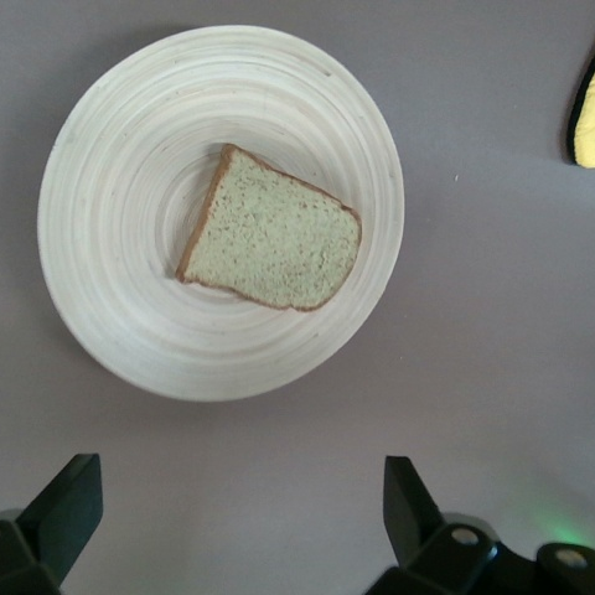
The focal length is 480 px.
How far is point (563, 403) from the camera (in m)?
0.71
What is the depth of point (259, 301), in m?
0.42
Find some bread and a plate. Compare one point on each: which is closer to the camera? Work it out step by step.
Bread: at (273, 241), depth ≈ 40.5 cm
Plate: at (133, 160), depth ≈ 35.3 cm
Compare the depths: 35.3 < 40.5
Closer to the camera: plate
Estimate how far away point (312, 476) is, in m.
0.57
